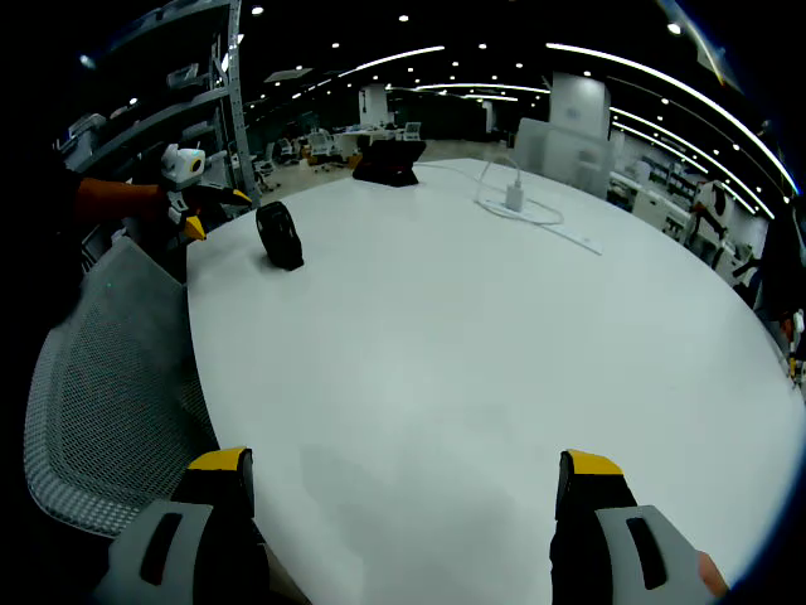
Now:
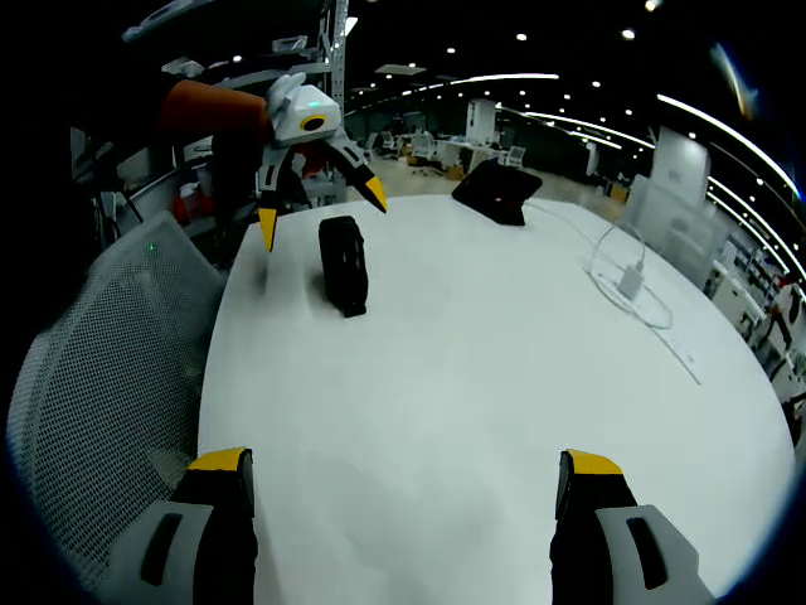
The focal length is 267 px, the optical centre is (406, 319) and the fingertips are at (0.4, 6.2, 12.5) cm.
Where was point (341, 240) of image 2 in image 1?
[275, 216]
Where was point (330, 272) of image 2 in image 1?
[271, 244]
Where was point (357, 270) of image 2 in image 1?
[291, 238]
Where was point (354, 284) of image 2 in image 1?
[291, 251]
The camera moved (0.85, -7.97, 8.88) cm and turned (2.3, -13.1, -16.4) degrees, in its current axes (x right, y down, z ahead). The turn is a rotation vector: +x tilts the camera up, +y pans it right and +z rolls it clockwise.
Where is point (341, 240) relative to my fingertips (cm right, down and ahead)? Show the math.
Same point in image 1: (275, 216)
Lens distortion: too large to triangulate
Estimated depth ~ 26.4 cm
Right of the camera ~ -6.7 cm
Down from the camera ~ -8.3 cm
Offset = (right, down, depth) - fingertips = (-6.7, -8.3, 26.4) - (0.4, 6.2, 12.5) = (-7.1, -14.5, 13.9) cm
Between the fingers? no
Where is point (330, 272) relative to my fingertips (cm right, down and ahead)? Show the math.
Same point in image 1: (271, 244)
Lens distortion: too large to triangulate
Estimated depth ~ 28.0 cm
Right of the camera ~ -8.2 cm
Down from the camera ~ -5.1 cm
Offset = (right, down, depth) - fingertips = (-8.2, -5.1, 28.0) - (0.4, 6.2, 12.5) = (-8.6, -11.3, 15.5) cm
Between the fingers? no
